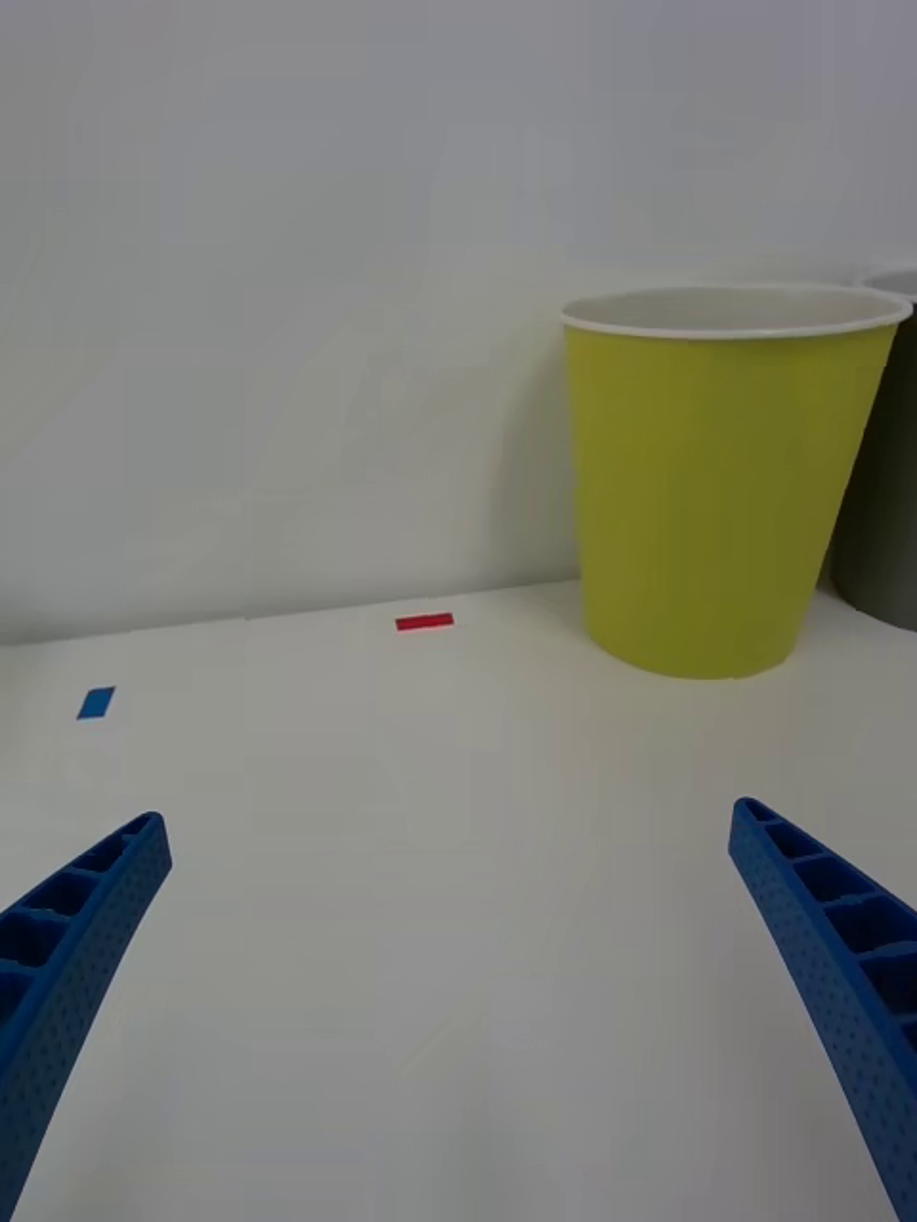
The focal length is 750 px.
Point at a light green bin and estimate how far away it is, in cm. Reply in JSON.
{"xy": [715, 497], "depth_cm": 43.3}
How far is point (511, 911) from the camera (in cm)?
35.2
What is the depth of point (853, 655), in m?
0.52
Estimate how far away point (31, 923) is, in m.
0.11
